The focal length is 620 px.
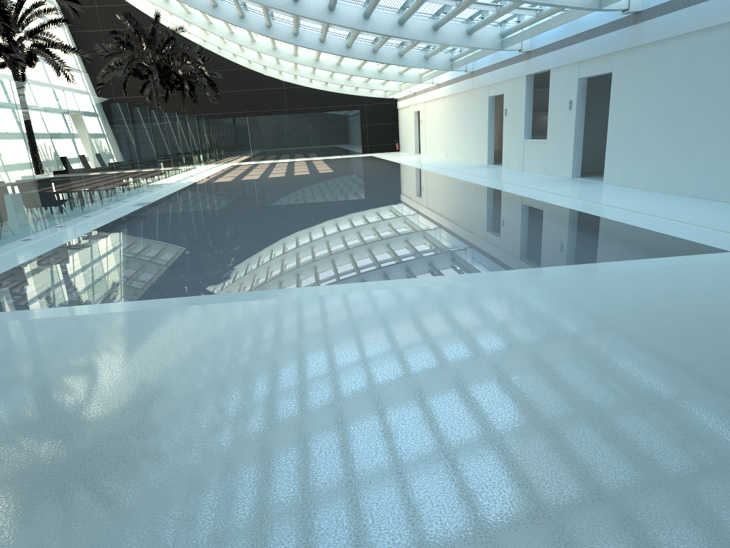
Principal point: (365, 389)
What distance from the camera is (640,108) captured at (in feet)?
40.2

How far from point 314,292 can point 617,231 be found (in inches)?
184

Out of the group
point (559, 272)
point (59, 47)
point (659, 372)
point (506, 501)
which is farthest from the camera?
point (59, 47)

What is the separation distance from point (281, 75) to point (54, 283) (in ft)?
119

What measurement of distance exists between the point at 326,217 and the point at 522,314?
24.4 feet

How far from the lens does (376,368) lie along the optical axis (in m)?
3.99

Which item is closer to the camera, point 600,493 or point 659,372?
point 600,493

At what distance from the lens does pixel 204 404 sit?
3.62 m

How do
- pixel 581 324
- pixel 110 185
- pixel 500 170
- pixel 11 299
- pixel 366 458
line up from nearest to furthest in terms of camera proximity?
pixel 366 458 < pixel 581 324 < pixel 11 299 < pixel 110 185 < pixel 500 170

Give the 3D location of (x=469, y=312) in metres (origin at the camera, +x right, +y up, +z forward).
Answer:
(0.85, 0.62, 5.04)

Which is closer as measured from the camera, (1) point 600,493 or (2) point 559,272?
(1) point 600,493

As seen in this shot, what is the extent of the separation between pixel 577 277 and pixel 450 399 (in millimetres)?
3113

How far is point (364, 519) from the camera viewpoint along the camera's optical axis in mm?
2445

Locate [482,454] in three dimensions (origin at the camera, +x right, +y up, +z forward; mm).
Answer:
(546, -298, 2875)

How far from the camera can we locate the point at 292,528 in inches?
95.3

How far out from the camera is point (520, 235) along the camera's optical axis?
28.2 ft

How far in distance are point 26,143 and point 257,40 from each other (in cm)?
1895

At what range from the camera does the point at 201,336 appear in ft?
16.0

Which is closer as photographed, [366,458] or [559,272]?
[366,458]

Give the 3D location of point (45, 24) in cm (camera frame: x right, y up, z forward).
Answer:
(-1095, 1249, 2128)

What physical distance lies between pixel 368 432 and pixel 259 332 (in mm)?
2043

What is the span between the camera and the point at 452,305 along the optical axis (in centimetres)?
529

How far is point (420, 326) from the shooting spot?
15.7 feet
